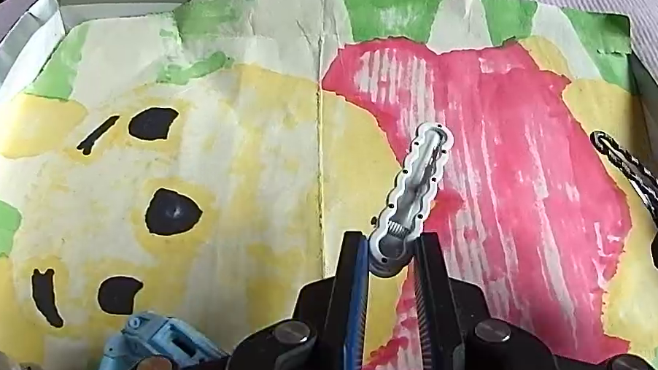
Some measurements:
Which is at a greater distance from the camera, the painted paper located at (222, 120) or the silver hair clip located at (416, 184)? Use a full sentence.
In terms of distance to the camera, between the painted paper located at (222, 120) and the silver hair clip located at (416, 184) the larger belongs to the painted paper.
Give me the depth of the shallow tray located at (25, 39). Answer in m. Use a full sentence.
The distance from the camera to the shallow tray located at (25, 39) is 0.167 m.
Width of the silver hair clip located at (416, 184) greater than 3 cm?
No
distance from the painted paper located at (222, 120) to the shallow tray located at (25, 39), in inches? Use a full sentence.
Measured point to point, the painted paper located at (222, 120) and the shallow tray located at (25, 39) are 4.7 in apart.
